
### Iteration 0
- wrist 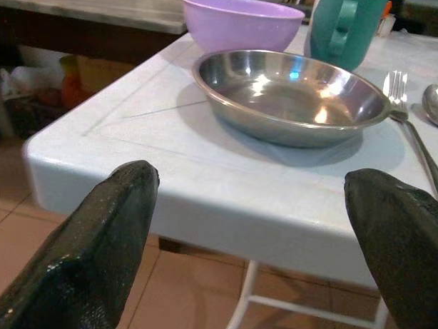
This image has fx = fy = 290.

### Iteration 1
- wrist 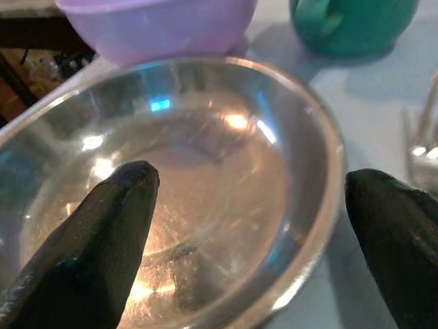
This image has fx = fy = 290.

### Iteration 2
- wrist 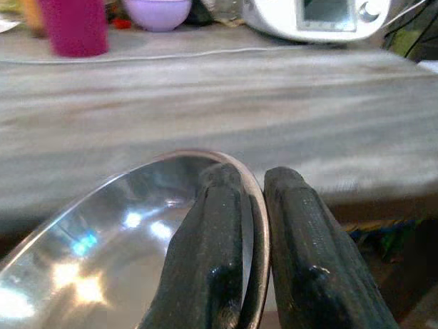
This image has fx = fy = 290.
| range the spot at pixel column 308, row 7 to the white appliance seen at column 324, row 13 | 33 mm |
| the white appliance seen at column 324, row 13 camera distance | 539 mm |
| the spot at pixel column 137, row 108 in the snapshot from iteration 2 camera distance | 304 mm |
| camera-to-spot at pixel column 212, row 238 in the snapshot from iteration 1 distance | 127 mm |
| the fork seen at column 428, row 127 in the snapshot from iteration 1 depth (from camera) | 142 mm |
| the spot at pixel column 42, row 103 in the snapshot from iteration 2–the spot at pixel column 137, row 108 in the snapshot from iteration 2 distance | 99 mm |
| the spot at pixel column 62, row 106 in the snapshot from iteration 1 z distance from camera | 176 mm |
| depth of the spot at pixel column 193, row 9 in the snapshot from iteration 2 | 614 mm |
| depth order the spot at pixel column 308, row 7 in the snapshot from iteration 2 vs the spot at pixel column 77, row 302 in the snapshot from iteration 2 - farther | the spot at pixel column 308, row 7 in the snapshot from iteration 2 |
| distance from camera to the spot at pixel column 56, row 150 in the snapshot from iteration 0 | 182 mm |
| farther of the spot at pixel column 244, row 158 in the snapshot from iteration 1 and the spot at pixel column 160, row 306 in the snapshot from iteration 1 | the spot at pixel column 244, row 158 in the snapshot from iteration 1 |
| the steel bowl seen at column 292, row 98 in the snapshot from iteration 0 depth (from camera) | 282 mm |
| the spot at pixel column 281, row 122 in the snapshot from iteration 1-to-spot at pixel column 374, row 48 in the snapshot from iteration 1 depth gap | 32 mm |
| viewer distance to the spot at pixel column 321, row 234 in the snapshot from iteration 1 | 88 mm |
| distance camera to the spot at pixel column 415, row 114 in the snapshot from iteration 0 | 293 mm |
